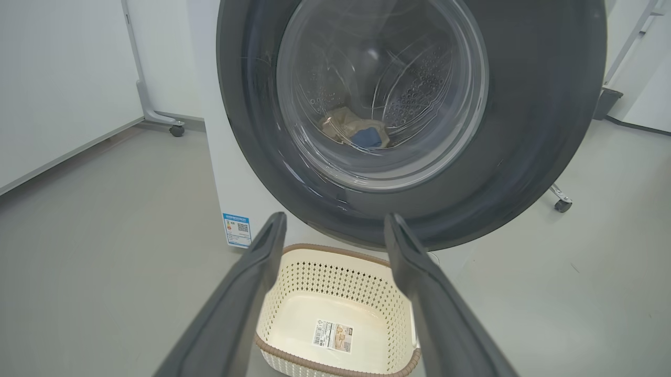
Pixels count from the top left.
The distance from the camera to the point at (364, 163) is 49.7 centimetres.
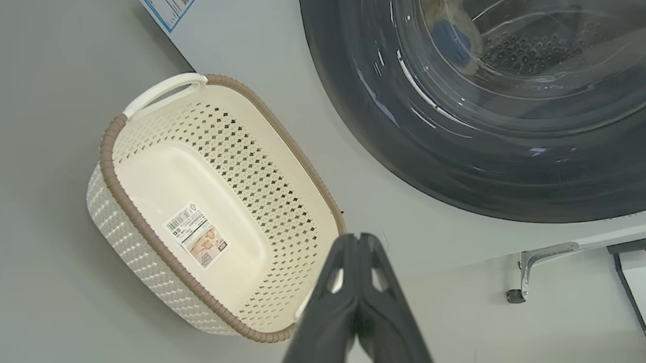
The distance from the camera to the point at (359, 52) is 42.0 centimetres.
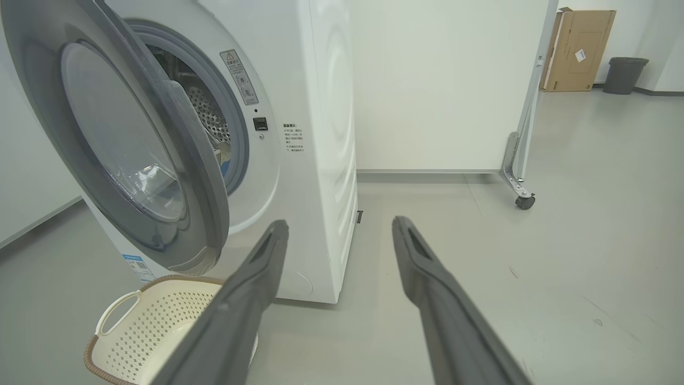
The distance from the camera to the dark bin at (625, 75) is 215.4 centimetres.
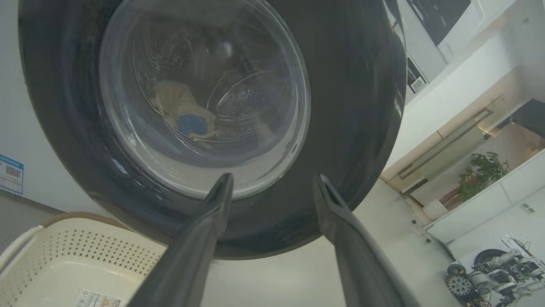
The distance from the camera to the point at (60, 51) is 24.7 centimetres.
